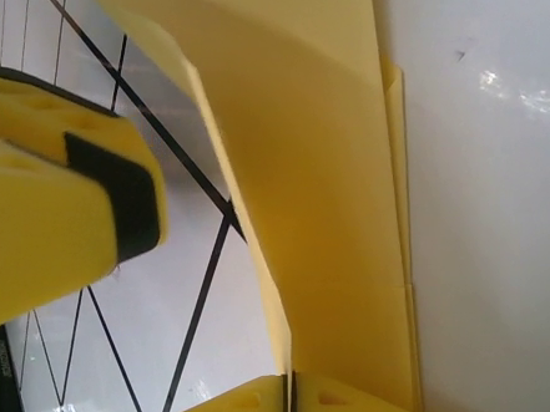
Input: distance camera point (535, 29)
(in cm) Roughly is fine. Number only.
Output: 7
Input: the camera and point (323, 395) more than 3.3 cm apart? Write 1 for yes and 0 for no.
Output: 1
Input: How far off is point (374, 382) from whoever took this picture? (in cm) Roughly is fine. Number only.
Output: 9
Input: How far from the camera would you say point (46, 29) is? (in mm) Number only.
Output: 299
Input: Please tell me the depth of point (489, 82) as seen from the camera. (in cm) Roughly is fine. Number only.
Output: 7
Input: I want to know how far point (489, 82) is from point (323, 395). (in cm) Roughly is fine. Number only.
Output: 6
